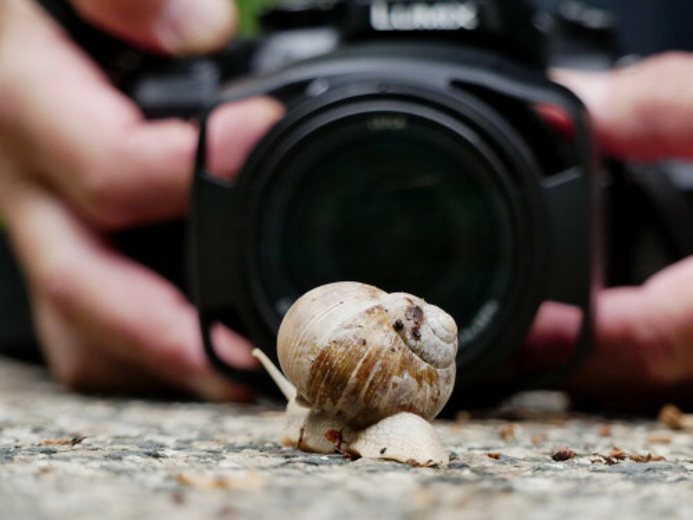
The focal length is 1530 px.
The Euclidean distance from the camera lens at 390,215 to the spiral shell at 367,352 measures 9.0 cm.
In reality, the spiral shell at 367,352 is 3.4 cm wide.
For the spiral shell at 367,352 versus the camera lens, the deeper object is the camera lens.
